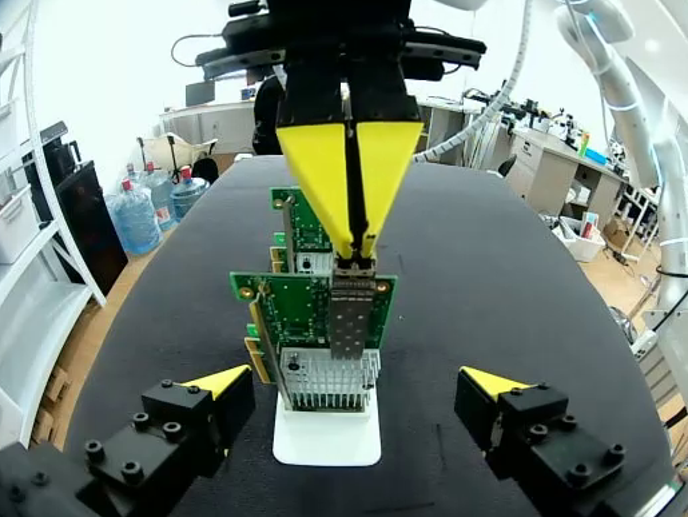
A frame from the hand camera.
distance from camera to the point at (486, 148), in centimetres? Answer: 205.2
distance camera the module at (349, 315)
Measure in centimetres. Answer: 10.6
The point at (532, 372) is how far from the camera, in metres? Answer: 0.223
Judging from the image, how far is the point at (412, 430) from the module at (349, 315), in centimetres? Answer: 14.9
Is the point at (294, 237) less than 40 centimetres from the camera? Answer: yes
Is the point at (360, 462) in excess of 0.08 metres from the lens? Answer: yes
